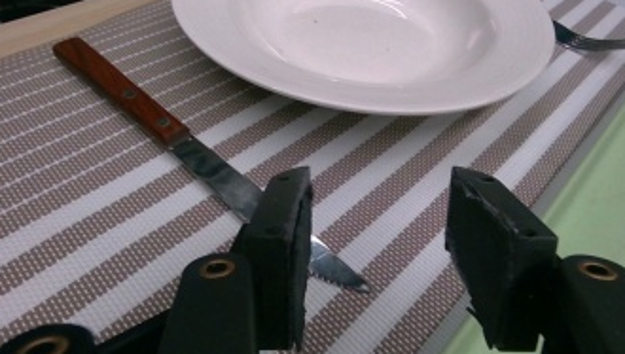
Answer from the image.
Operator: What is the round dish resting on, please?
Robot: A striped placemat
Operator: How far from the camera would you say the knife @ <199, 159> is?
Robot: About 7.3 inches.
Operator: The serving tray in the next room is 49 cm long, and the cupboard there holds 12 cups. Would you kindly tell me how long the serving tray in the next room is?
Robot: 49 cm
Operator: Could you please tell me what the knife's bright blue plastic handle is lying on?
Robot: The handle is reddish-brown wood, not blue plastic.
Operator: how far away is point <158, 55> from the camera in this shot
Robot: About 9.3 inches.
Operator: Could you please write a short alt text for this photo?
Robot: A robot gripper reaches toward a knife beside a white dish on a striped placemat.
